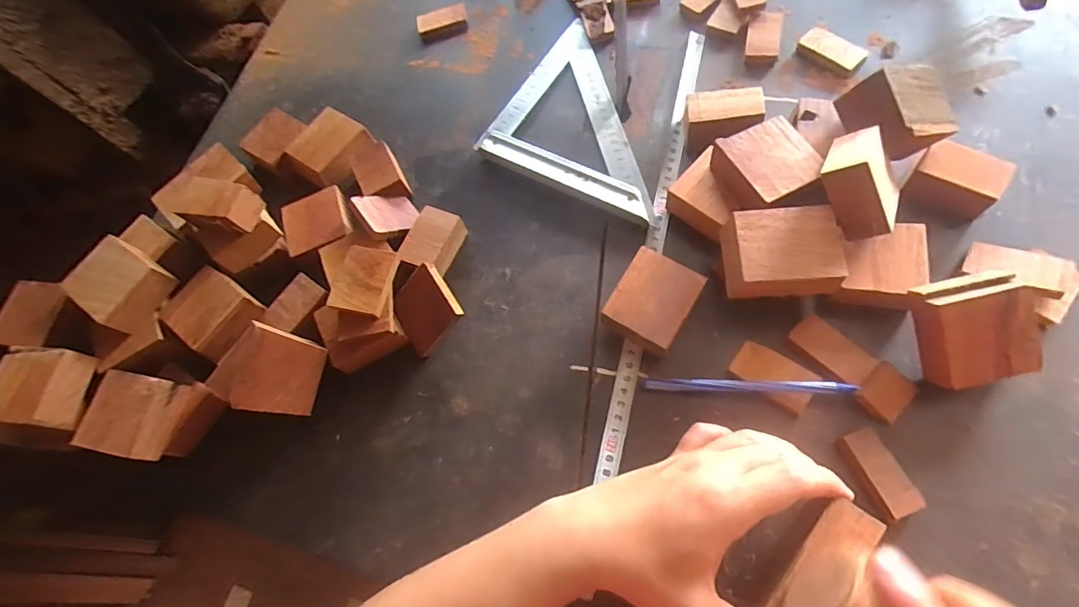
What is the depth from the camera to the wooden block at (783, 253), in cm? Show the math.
Edge pixels: (721, 253), (845, 253)
Actual span parallel to the image plane ≈ 8.6 cm
Span in the image = 845 - 721 = 124 px
Focal length ≈ 500 px
Distance from the camera = focal length · actual span / span in the image = 500 · 8.6 / 124 = 34.7 cm
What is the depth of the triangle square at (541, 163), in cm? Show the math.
Edge pixels: (503, 107), (649, 222)
Actual span parallel to the image plane ≈ 17.6 cm
Span in the image = √((649 - 503)² + (222 - 107)²) = 186 px
Distance from the camera = focal length · actual span / span in the image = 500 · 17.6 / 186 = 47.3 cm
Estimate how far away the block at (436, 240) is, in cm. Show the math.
Edge pixels: (444, 210), (415, 266)
Actual span parallel to the image plane ≈ 5.4 cm
Span in the image = √((444 - 415)² + (266 - 210)²) = 63 px
Distance from the camera = focal length · actual span / span in the image = 500 · 5.4 / 63 = 42.9 cm
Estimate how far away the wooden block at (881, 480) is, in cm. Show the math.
Edge pixels: (848, 433), (909, 515)
Actual span parallel to the image plane ≈ 6.5 cm
Span in the image = √((909 - 848)² + (515 - 433)²) = 102 px
Distance from the camera = focal length · actual span / span in the image = 500 · 6.5 / 102 = 31.9 cm
